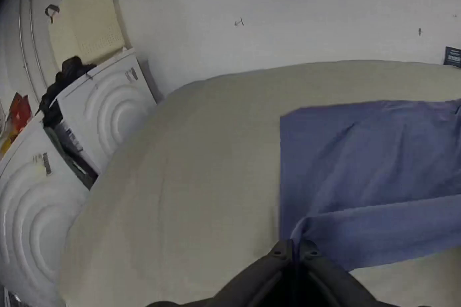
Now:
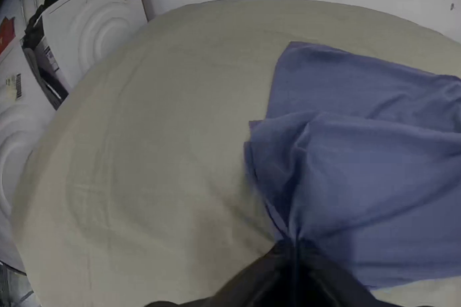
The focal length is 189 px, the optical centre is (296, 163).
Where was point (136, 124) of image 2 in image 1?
[188, 215]
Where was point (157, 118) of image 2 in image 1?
[205, 211]
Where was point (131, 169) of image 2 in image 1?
[196, 249]
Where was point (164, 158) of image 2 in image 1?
[220, 241]
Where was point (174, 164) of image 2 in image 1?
[228, 244]
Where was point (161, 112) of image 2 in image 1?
[206, 206]
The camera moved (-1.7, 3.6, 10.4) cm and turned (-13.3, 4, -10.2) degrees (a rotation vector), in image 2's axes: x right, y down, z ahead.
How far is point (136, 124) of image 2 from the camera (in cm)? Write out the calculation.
Same point in image 1: (188, 215)
Lens distortion: too large to triangulate
Estimated depth: about 17.1 cm
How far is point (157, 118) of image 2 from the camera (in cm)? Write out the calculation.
Same point in image 1: (205, 211)
Lens distortion: too large to triangulate
Estimated depth: about 17.5 cm
